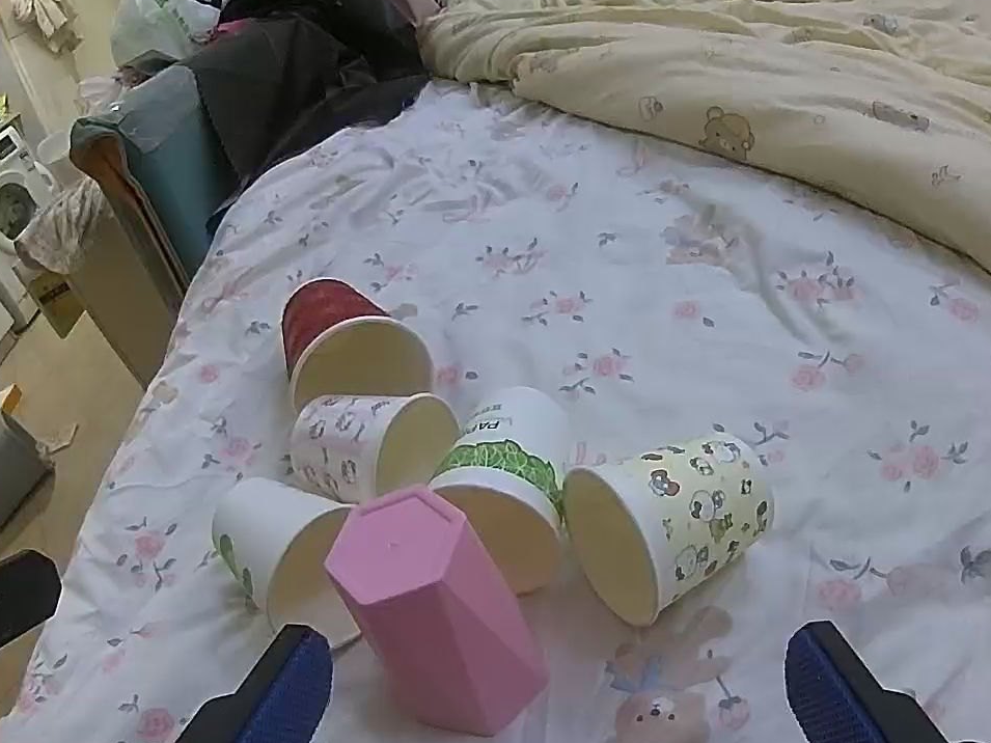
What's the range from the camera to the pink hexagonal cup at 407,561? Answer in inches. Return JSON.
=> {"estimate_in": 8.1}
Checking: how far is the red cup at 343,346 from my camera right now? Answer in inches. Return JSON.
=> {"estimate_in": 12.8}
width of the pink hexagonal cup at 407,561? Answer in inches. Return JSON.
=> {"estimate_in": 2.1}
